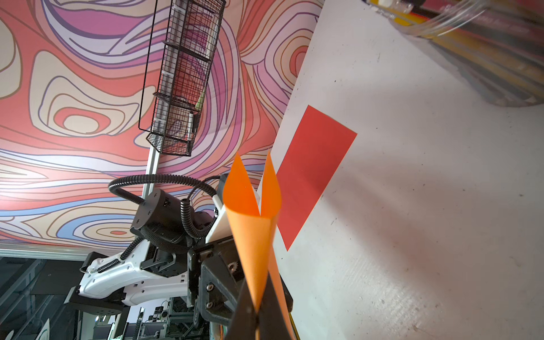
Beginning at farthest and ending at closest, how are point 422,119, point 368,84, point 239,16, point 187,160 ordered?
point 187,160 > point 239,16 > point 368,84 > point 422,119

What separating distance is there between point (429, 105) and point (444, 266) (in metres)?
0.184

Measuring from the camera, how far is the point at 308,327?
0.352 meters

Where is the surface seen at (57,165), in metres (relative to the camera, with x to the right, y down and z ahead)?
(-0.611, -0.013, 0.565)

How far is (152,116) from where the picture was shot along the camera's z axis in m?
0.565

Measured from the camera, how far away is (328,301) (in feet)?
1.069

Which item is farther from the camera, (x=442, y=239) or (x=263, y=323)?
(x=442, y=239)

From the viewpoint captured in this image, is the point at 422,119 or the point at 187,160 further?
the point at 187,160

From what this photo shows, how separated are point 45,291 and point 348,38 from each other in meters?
1.228

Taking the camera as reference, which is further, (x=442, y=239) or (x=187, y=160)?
(x=187, y=160)

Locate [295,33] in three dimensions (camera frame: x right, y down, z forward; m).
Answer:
(0.104, -0.415, 0.620)

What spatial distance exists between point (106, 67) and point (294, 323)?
754mm

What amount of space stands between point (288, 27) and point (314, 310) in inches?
28.14

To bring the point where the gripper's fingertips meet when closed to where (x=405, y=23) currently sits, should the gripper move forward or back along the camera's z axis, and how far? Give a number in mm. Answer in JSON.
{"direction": "forward", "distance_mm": 38}

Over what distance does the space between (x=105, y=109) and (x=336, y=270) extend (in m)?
0.705

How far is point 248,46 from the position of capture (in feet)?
1.981

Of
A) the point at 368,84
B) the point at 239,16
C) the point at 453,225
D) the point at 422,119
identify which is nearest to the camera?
the point at 453,225

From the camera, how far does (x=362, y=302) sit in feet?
0.896

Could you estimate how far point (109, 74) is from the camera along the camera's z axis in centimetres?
52.7

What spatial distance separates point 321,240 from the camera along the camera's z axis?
37.2 cm

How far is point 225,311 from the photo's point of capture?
0.201 metres

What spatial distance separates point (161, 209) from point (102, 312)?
1.054 ft

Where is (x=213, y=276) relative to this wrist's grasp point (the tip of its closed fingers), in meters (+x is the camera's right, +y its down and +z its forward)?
(-0.053, 0.054, 0.104)

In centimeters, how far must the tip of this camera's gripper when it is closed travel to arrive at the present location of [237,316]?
3.2

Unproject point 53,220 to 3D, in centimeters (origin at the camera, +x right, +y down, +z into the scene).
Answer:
(-68.8, 15.6, 62.1)

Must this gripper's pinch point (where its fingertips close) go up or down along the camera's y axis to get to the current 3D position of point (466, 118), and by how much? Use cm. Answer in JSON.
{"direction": "up", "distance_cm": 10.5}

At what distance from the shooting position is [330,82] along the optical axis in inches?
18.03
